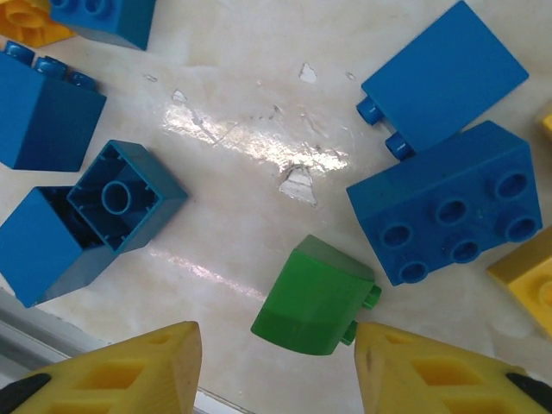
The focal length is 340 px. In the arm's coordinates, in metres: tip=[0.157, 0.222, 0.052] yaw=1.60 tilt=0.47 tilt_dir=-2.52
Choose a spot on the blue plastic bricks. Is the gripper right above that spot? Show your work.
Blue plastic bricks: pixel (117, 203)
Going straight down, the gripper lands at: (291, 318)
Offset right in the image: about -0.074 m
Offset up in the image: about 0.035 m
Image right, in the arm's axes = (cos(yaw), sin(yaw)) = (cos(1.60), sin(1.60)) = (-0.029, 1.000)
Image up, in the arm's axes = (-sin(yaw), cos(yaw)) = (-1.000, -0.029)
Move = offset right * image right + offset up * image up = -0.074 * (-0.029, 1.000) + 0.035 * (-1.000, -0.029) = (-0.033, -0.075) m
Target = tip + move = (0.157, 0.222) + (-0.033, -0.075) = (0.124, 0.147) m
Distance to move = sqrt((-0.033)^2 + (-0.075)^2) = 0.082 m
Lined up (within 0.02 m)? 0.082 >= 0.02, so no
